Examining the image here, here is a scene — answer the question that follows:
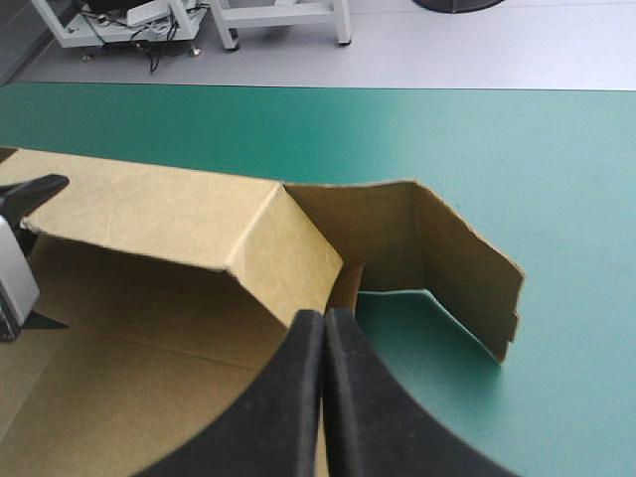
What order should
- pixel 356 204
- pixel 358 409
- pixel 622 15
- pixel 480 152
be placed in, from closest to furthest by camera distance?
1. pixel 358 409
2. pixel 356 204
3. pixel 480 152
4. pixel 622 15

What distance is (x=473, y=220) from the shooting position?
55.0 cm

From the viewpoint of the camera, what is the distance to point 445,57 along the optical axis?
237.4 cm

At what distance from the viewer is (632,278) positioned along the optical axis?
18.66 inches

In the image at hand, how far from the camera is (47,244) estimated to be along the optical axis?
2.104 feet

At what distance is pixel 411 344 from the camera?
46.7 cm

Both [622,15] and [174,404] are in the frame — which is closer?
[174,404]

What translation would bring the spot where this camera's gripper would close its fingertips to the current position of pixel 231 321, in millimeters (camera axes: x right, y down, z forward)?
(-92, 80, 395)

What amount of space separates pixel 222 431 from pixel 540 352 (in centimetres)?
43.8

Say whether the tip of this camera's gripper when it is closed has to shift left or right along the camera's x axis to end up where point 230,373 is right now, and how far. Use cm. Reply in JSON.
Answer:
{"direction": "left", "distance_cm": 8.6}

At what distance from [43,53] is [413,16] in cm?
230.8

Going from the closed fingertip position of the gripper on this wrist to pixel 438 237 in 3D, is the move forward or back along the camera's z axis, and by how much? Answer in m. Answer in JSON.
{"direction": "forward", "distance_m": 0.255}

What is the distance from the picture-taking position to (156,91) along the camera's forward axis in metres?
0.840

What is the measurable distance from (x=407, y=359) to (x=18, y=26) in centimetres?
372.1

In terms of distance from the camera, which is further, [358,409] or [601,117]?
[601,117]

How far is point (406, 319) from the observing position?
48.5 cm

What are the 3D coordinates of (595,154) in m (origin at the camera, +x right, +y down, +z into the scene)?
(0.326, -0.071, 0.579)

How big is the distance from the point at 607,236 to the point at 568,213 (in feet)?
0.144

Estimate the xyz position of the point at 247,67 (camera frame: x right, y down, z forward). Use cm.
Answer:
(-37.3, -80.4, 266.5)

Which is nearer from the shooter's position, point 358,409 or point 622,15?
point 358,409

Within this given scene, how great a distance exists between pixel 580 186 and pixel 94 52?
313.5 cm

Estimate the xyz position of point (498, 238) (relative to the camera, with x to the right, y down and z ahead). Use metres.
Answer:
(0.195, 0.024, 0.530)

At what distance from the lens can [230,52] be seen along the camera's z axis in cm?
279.0

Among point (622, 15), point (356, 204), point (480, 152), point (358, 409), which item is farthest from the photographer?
point (622, 15)

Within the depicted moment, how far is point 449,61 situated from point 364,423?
2.482 metres

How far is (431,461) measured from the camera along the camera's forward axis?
0.062m

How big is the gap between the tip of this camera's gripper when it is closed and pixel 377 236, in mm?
290
